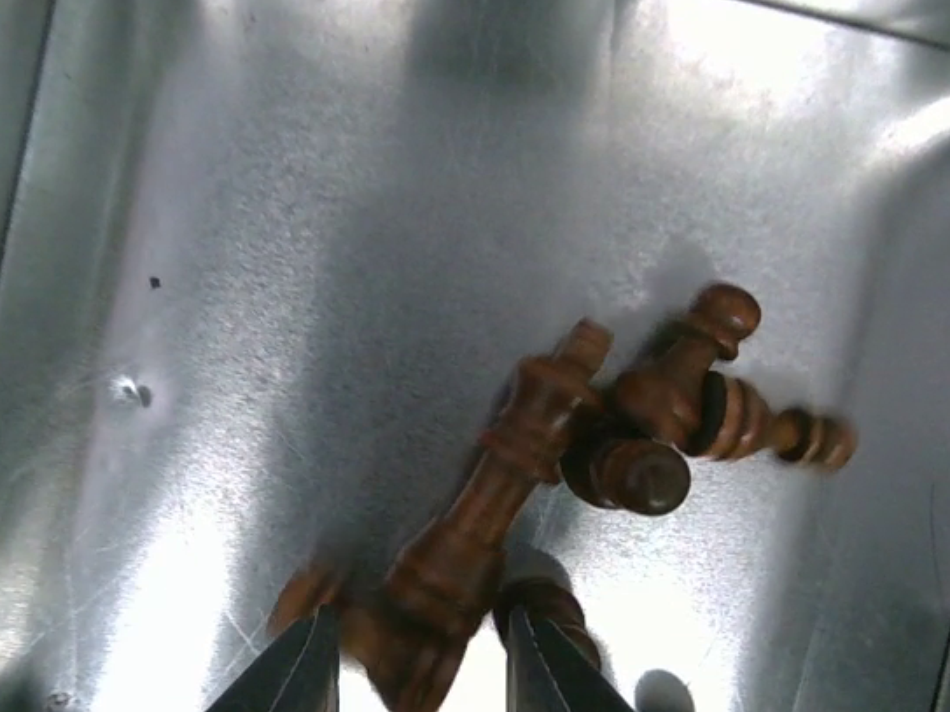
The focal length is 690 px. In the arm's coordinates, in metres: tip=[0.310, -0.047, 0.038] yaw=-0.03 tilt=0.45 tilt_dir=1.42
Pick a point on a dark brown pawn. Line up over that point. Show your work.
Dark brown pawn: at (656, 394)
Spot straight below the gripper: (420, 628)
Offset right in the image ~ 0.038 m
Offset up in the image ~ 0.037 m
Image right, in the arm's axes = (cos(yaw), sin(yaw)) = (cos(-0.03), sin(-0.03)) = (1.000, -0.030)
Image up, in the arm's axes = (-sin(yaw), cos(yaw)) = (0.030, 1.000)
Move = offset right * image right + offset up * image up = 0.038 * (1.000, -0.030) + 0.037 * (0.030, 1.000) = (0.039, 0.036) m
Goal = tip + move = (0.310, -0.047) + (0.039, 0.036) = (0.349, -0.011) m
Length of the move = sqrt(0.039**2 + 0.036**2) = 0.053 m
Lined up already (within 0.02 m)? 0.053 >= 0.02, so no
